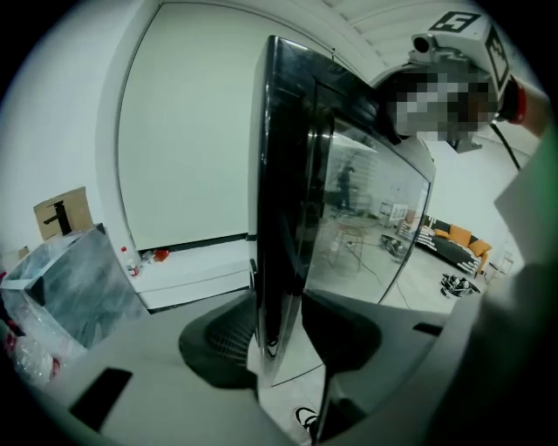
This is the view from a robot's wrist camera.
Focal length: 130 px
The image puts the surface at x=295, y=307 at a depth of 96 mm.
distance from the surface at x=227, y=150 to the surface at x=187, y=231 is roughly 650 mm
The estimated depth of the surface at x=313, y=297 from the camera is 82 mm.
The 3D distance between the surface at x=157, y=191 and the surface at x=295, y=307 comes to 1020 mm.
Of the surface at x=157, y=191 and the surface at x=175, y=305, the one in front from the camera's view is the surface at x=157, y=191.
As the crow flies, the surface at x=313, y=297 to the surface at x=205, y=287 is 1059 mm.
